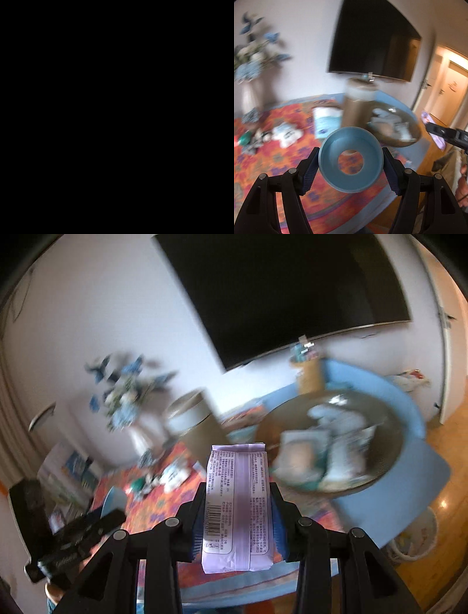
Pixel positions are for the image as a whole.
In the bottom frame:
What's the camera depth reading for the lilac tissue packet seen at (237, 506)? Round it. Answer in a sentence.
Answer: In this image, the depth of the lilac tissue packet seen at (237, 506) is roughly 10 centimeters.
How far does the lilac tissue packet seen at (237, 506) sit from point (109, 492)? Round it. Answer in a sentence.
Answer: Measured in 3D, the distance from point (109, 492) to the lilac tissue packet seen at (237, 506) is 16 centimeters.
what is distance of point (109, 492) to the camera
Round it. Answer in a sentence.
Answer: Measured from the camera, point (109, 492) is 16 centimeters away.
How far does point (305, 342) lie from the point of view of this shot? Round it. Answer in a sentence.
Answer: Along the camera's viewing axis, point (305, 342) is 44 centimeters out.
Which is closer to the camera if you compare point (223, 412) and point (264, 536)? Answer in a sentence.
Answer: Of the two, point (223, 412) and point (264, 536), the one nearest the camera is point (264, 536).
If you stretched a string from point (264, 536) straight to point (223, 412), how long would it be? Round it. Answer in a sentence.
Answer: Measured point to point, point (264, 536) and point (223, 412) are 59 centimeters apart.
